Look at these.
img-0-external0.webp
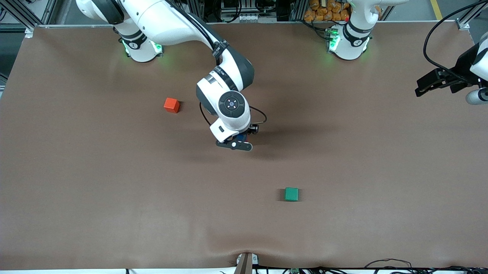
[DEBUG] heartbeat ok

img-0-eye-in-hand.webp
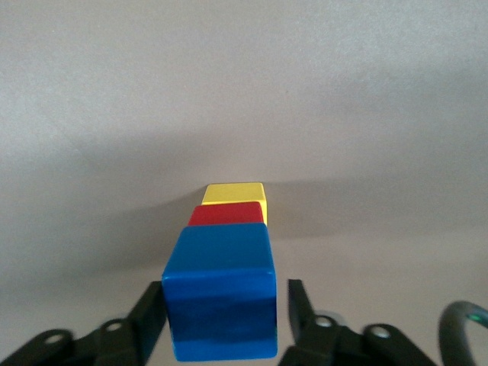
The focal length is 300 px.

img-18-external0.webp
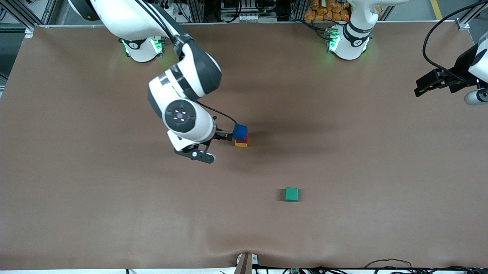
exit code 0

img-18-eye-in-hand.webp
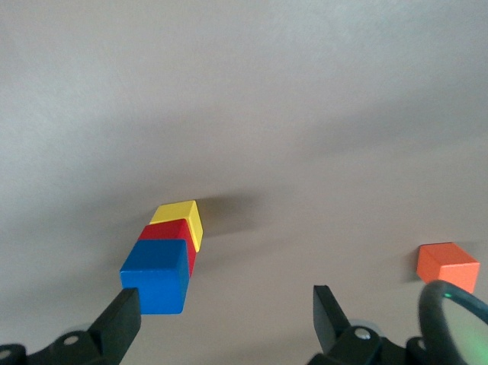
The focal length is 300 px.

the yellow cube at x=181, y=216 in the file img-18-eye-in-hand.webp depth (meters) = 0.344
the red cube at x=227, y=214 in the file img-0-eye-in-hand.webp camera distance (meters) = 0.197
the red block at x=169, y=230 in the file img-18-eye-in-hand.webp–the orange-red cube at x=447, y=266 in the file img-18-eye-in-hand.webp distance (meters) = 0.351
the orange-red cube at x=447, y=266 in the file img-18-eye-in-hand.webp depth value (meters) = 0.375
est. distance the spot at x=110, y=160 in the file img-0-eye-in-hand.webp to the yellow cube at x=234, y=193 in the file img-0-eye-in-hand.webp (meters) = 0.115
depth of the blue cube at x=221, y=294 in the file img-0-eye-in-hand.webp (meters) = 0.130
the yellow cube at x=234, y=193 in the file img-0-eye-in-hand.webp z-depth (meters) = 0.239
